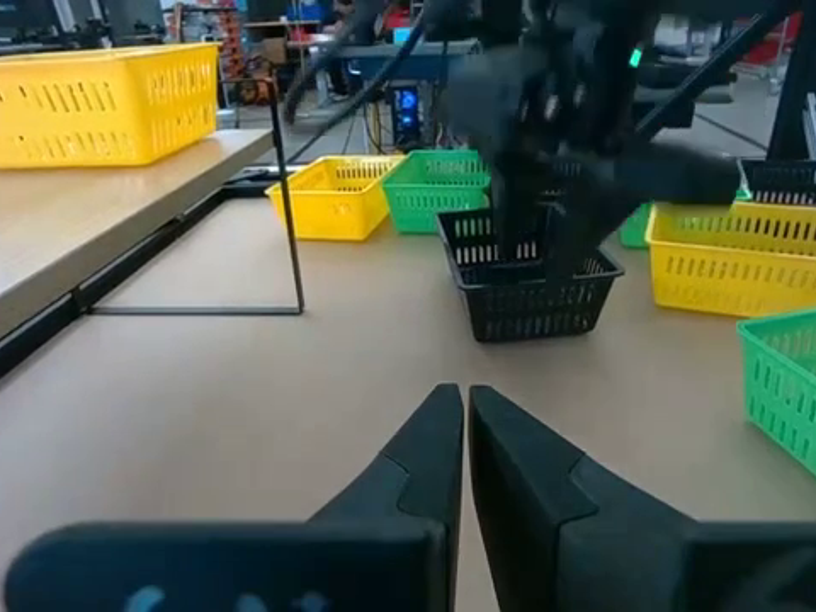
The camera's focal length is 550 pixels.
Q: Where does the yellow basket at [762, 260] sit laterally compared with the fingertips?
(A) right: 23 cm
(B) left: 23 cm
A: (A) right: 23 cm
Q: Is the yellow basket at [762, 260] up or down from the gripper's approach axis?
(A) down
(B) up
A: (A) down
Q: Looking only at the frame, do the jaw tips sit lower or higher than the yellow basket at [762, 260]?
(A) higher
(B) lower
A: (B) lower
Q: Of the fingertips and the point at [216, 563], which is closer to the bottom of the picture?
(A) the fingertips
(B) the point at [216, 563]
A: (B) the point at [216, 563]
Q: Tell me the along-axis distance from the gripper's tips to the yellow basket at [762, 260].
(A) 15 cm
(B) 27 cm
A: (B) 27 cm
